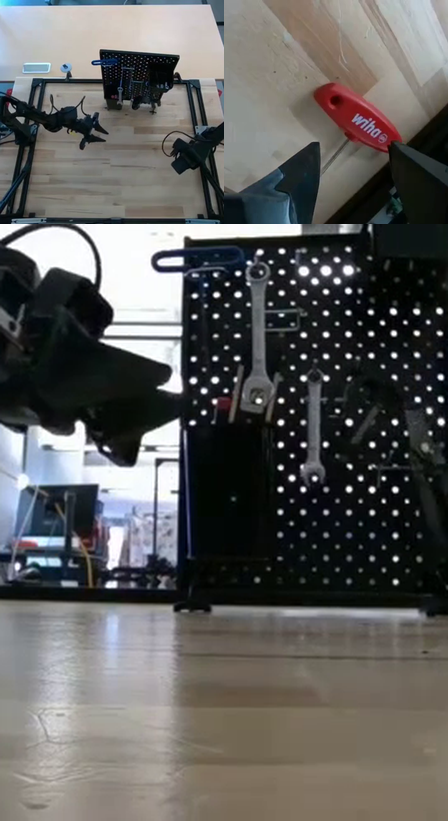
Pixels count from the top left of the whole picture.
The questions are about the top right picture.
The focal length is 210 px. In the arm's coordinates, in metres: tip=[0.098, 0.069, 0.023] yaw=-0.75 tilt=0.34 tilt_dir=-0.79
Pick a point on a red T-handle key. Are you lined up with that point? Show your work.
Red T-handle key: at (358, 121)
Going straight down, the gripper lands at: (340, 130)
Offset right in the image ~ 0.010 m
Offset up in the image ~ 0.007 m
Image right, in the arm's axes = (cos(yaw), sin(yaw)) = (cos(-0.75), sin(-0.75)) = (0.732, -0.682)
Image up, in the arm's axes = (-sin(yaw), cos(yaw)) = (0.682, 0.732)
Move = offset right * image right + offset up * image up = 0.010 * (0.732, -0.682) + 0.007 * (0.682, 0.732) = (0.012, -0.002) m
Goal = tip + move = (0.098, 0.069) + (0.012, -0.002) = (0.110, 0.067) m
Distance to move = sqrt(0.012**2 + (-0.002)**2) = 0.012 m
Lined up (within 0.02 m)? 0.012 < 0.02, so yes
